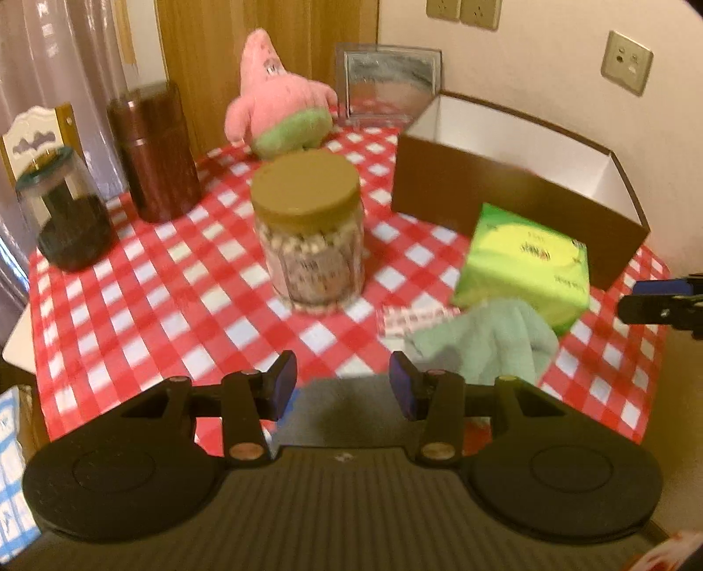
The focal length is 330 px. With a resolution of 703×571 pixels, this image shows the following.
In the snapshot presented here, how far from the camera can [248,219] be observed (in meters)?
0.43

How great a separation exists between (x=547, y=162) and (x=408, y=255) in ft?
1.17

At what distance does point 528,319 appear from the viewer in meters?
0.24

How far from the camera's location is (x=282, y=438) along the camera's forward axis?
0.755 feet

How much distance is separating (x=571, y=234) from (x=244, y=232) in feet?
1.36

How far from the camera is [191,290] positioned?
0.35 metres

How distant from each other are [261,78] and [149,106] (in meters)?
0.21

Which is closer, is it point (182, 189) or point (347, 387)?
point (347, 387)

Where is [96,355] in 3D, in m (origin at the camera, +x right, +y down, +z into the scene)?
(-0.275, 0.087, 0.282)

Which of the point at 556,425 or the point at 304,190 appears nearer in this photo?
the point at 556,425

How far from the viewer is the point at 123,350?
0.29m

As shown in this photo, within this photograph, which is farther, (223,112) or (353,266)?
(223,112)

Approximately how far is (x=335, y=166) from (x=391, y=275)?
14.8 centimetres

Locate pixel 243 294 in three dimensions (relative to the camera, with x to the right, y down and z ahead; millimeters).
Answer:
(-110, 18, 351)

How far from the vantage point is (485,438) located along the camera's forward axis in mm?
243

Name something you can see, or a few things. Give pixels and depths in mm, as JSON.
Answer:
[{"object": "pink plush star", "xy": [280, 103], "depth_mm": 455}, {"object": "lidded jar", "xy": [310, 228], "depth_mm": 249}]

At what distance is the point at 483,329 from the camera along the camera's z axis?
0.25 meters

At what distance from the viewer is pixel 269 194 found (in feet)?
0.82
